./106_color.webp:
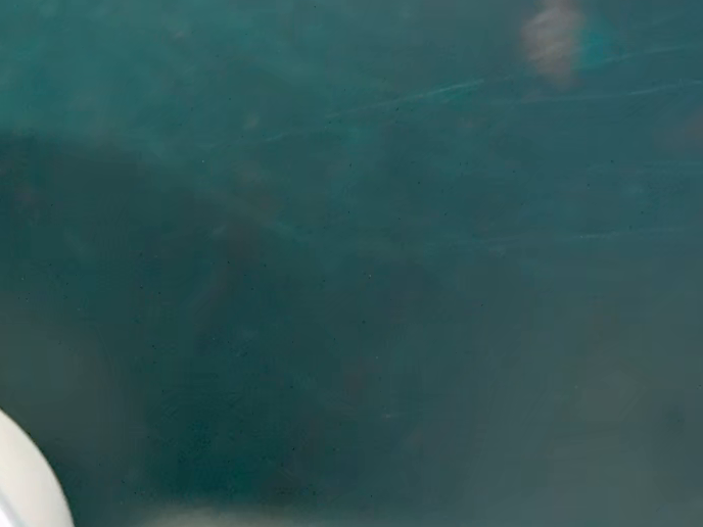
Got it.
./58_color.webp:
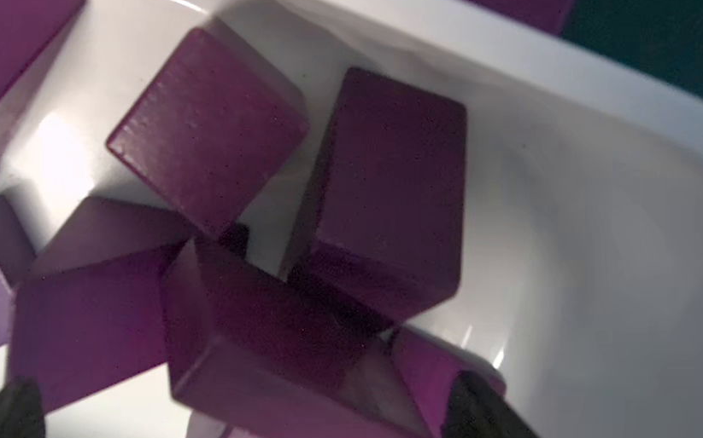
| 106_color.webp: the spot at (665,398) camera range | 173 millimeters. |
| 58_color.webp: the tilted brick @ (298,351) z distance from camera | 113 millimeters. |
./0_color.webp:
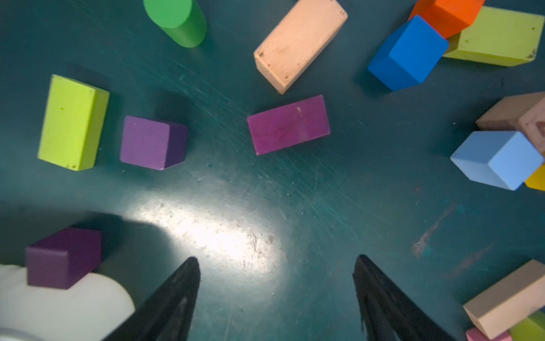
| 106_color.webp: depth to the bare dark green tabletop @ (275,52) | 159 millimeters. |
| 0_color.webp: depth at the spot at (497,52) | 140 millimeters. |
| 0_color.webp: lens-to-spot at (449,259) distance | 175 millimeters. |
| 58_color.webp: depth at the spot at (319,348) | 119 millimeters. |
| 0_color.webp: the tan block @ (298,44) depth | 123 millimeters. |
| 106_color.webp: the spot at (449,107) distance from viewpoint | 166 millimeters. |
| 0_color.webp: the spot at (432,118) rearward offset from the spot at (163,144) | 32 millimeters. |
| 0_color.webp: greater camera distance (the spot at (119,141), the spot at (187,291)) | The spot at (119,141). |
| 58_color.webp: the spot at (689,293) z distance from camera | 124 millimeters. |
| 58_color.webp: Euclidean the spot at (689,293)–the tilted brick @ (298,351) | 71 millimeters. |
